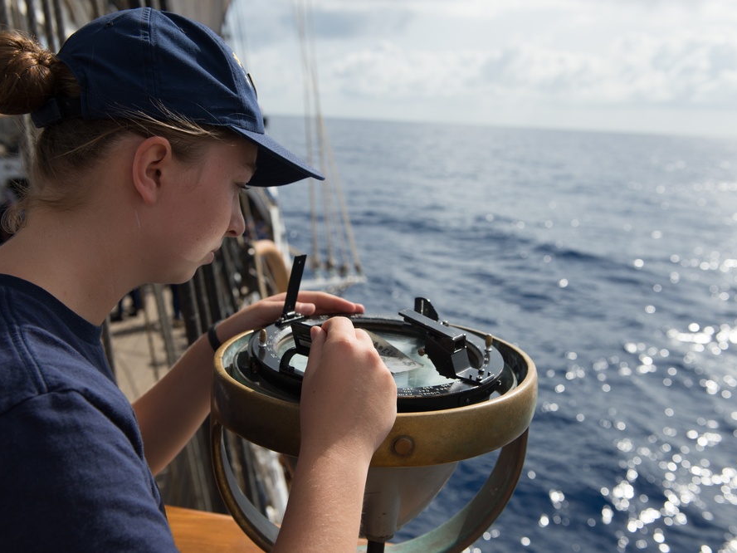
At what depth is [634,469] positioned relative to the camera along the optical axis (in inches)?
287

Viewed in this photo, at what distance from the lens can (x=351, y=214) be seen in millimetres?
27400

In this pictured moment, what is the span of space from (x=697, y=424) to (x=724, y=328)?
5527mm

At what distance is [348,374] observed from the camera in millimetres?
668

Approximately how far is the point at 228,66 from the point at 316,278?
1195 cm

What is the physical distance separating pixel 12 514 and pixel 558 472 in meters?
7.33

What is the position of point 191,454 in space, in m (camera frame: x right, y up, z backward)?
(-0.57, -0.58, -2.20)

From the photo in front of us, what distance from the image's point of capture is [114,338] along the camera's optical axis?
6163mm

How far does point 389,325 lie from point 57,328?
1.52 ft

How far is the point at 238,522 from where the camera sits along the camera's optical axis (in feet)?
3.02

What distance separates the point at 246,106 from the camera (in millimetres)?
775

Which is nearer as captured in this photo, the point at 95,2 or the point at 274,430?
the point at 274,430

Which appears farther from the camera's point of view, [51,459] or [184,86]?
[184,86]

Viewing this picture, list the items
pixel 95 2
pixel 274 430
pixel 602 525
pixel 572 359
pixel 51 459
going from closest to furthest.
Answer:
pixel 51 459
pixel 274 430
pixel 95 2
pixel 602 525
pixel 572 359

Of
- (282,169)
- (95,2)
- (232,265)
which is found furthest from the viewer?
(232,265)

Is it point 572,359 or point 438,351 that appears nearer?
point 438,351

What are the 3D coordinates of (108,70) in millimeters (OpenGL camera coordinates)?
(-276, 218, -717)

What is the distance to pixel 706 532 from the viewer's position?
606 cm

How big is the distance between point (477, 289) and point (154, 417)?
14.8m

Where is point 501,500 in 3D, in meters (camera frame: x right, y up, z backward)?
(0.17, -0.29, -0.89)

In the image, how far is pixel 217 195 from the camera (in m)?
0.77

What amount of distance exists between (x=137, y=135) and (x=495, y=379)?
18.6 inches

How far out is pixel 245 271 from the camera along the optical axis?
11.4 ft
